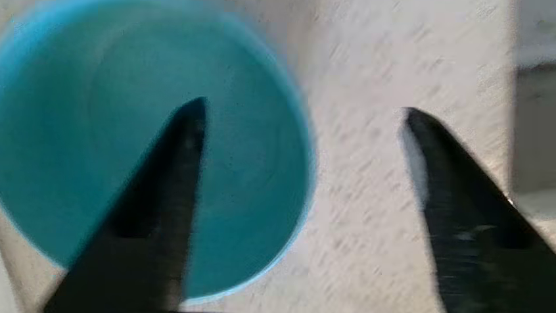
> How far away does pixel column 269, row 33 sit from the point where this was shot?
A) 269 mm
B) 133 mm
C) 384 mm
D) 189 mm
D
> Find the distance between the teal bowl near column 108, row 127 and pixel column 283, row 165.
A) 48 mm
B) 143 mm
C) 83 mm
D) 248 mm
C
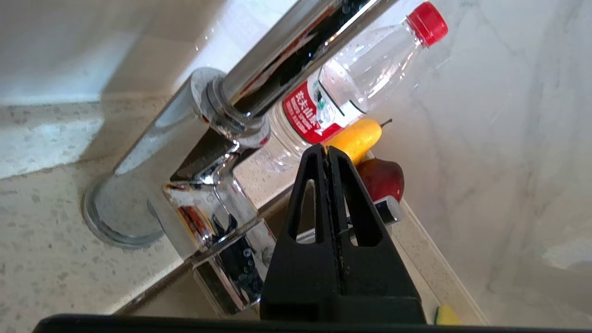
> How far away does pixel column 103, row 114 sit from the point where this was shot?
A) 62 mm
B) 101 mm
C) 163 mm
C
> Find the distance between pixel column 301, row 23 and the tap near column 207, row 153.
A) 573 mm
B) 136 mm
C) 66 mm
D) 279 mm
C
